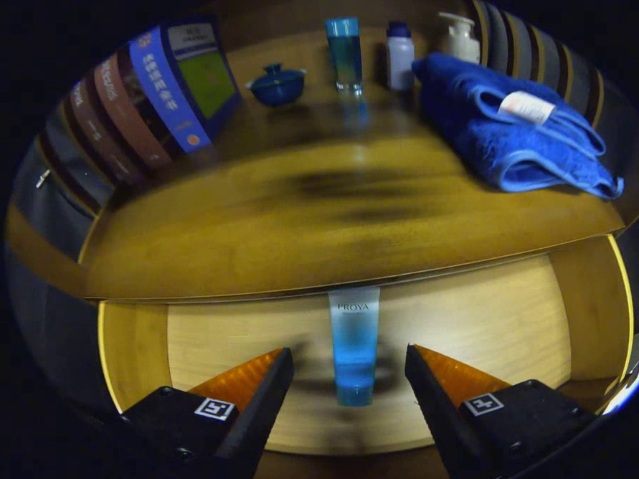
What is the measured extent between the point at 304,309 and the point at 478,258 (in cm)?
13.6

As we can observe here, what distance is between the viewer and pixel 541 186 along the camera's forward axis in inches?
4.06

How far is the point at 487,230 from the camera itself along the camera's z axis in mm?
101

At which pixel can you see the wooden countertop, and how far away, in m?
(314, 225), 0.124 m

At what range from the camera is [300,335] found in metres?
0.17

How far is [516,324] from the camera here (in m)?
0.13

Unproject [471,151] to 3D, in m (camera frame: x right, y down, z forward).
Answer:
(0.091, -0.065, 0.113)

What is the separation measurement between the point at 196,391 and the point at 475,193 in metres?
0.19

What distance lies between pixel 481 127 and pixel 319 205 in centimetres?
11.1

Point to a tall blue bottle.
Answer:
(344, 54)

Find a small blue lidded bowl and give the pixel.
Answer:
(277, 84)

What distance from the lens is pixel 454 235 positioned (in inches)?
4.08

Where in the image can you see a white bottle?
[399, 57]

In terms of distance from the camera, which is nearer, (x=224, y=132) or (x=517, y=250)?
(x=517, y=250)

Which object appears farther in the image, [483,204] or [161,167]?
[161,167]

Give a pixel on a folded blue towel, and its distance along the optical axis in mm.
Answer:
[515, 132], 80 mm

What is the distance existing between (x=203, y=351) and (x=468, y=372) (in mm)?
219

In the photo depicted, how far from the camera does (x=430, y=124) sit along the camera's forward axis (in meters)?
0.17

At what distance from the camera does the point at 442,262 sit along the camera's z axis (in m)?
0.10

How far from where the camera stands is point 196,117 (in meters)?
0.19

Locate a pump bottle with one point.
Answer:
(458, 37)

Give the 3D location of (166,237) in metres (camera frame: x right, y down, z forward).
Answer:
(-0.114, -0.004, 0.147)
